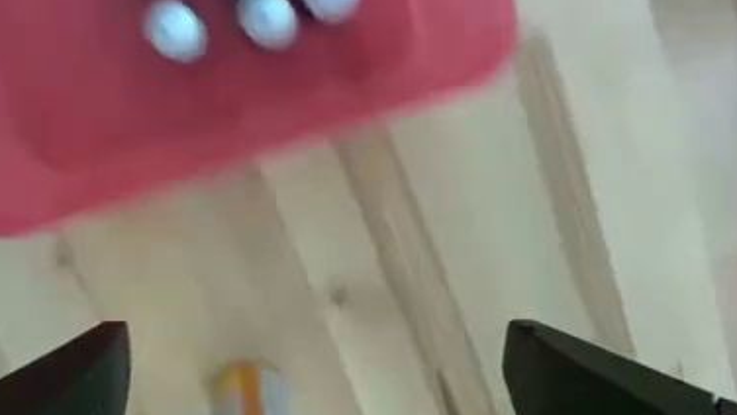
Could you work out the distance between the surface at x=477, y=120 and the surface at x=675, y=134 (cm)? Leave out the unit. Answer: 9.3
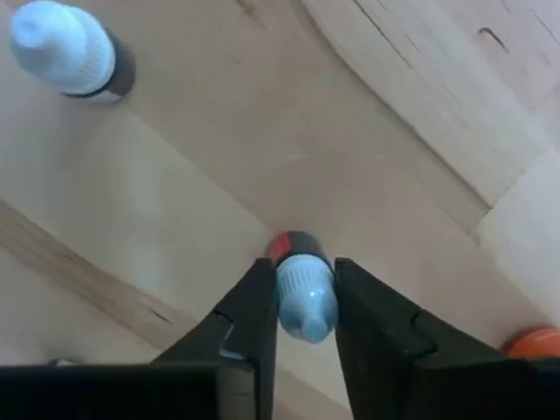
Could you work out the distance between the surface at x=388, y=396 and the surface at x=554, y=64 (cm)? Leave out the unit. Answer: 13.8
